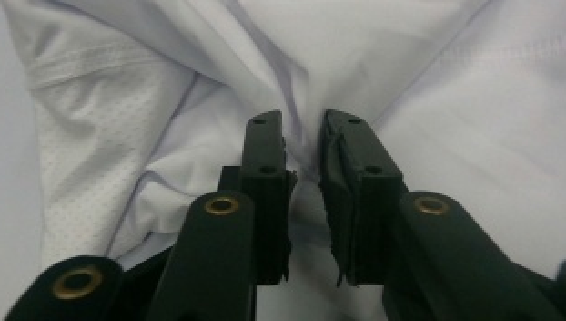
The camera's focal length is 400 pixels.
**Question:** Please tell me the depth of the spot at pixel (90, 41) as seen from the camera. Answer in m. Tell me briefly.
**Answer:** The spot at pixel (90, 41) sits about 0.116 m away.

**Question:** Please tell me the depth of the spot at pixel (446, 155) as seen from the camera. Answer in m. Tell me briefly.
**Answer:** The spot at pixel (446, 155) sits about 0.102 m away.

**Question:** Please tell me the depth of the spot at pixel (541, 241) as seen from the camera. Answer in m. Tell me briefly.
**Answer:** The spot at pixel (541, 241) sits about 0.101 m away.

